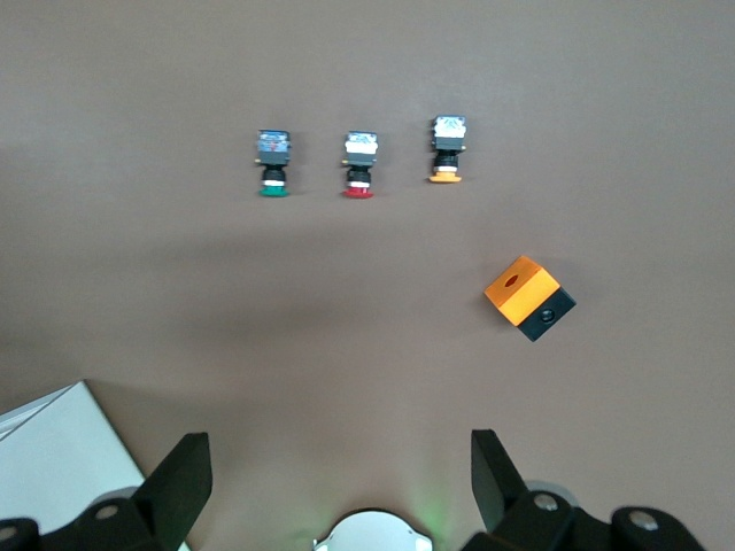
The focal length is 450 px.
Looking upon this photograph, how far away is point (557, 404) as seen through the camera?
651 mm

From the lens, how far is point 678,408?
0.65m

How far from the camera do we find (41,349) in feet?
2.06

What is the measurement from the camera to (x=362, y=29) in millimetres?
522

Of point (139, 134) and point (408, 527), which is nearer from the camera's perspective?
point (139, 134)

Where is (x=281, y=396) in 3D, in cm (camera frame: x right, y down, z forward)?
(-12.9, 17.4, 64.8)

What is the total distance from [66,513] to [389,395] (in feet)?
1.40

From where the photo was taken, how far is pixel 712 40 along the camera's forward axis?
1.717ft

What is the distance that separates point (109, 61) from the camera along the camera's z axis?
0.53 m

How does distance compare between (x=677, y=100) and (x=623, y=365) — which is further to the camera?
(x=623, y=365)

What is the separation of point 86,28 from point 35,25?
6.0cm

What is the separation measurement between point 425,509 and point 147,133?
67.6 cm

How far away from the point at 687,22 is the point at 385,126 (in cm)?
37.3

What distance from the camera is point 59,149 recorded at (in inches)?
22.02

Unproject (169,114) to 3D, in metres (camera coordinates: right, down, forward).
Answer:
(-0.249, -0.203, 0.548)

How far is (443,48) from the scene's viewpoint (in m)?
0.53

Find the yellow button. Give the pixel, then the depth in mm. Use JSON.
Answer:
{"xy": [446, 148], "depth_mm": 536}

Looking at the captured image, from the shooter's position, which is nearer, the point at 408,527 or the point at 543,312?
the point at 543,312
